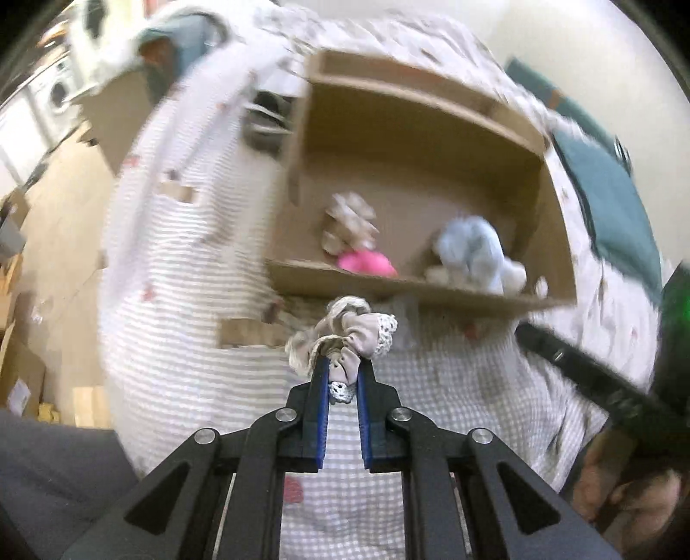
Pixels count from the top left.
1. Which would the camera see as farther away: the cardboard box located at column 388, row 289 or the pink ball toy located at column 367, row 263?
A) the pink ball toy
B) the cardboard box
A
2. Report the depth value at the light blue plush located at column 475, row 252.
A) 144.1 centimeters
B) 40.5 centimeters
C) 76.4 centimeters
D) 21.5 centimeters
D
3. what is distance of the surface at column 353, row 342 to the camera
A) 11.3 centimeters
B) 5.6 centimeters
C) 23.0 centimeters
A
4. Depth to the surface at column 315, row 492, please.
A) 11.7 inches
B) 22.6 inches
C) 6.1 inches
C
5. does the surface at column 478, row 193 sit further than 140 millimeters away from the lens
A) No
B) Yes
B
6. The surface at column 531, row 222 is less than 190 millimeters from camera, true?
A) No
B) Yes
A
